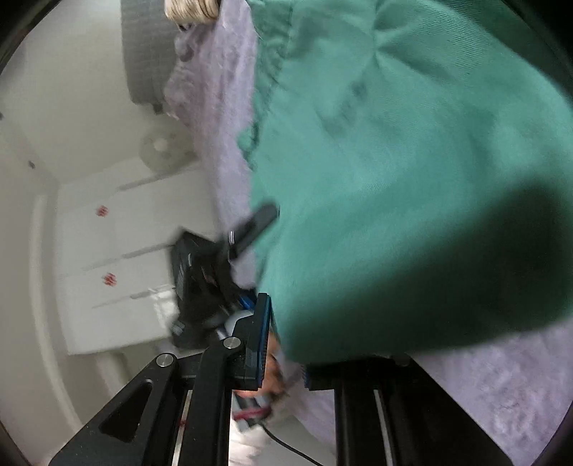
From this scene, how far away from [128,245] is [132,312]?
587 millimetres

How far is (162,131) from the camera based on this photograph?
1.585 metres

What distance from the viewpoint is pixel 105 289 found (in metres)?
1.433

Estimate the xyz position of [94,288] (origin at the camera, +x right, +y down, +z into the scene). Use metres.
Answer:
(-1.646, 0.384, 1.397)

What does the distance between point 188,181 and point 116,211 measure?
0.791m

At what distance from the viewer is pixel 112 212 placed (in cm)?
163.7

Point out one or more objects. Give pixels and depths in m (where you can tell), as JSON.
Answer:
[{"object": "garment", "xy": [412, 179]}, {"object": "fan", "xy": [161, 147], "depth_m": 1.604}]

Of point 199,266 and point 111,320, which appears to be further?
point 111,320

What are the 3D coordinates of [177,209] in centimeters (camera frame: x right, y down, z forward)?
(-94.2, -31.9, 183.8)

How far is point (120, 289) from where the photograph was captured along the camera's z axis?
1.484m

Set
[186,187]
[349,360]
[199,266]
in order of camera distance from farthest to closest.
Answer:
[186,187], [199,266], [349,360]

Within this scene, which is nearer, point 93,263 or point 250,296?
point 250,296

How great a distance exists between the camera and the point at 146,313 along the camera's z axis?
4.949 ft

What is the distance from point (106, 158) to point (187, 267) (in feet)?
7.908

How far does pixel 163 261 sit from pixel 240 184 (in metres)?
1.593

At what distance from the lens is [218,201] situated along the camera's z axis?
0.640 meters

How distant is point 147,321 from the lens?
149.2 centimetres

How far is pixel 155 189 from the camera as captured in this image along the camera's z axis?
1824 millimetres
